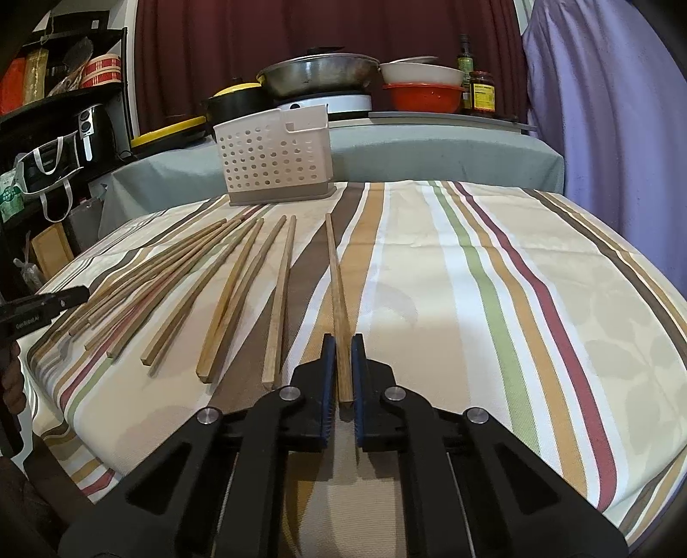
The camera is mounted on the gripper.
The distance between the camera and the spot at pixel (157, 268) comes out to 23.6 cm.
In the comparison between the spot at pixel (360, 125) and the spot at pixel (494, 295), the closer to the camera is the spot at pixel (494, 295).
The actual distance between the spot at pixel (193, 348) and the spot at pixel (157, 268) is close to 15.6 cm.
The spot at pixel (161, 325) and the spot at pixel (557, 209) differ in depth, and the closer of them is the spot at pixel (161, 325).
From where the picture was taken, the spot at pixel (378, 50) is about 72.6 cm away.
Seen from the camera, the spot at pixel (193, 348) lies at a depth of 14.0 cm.
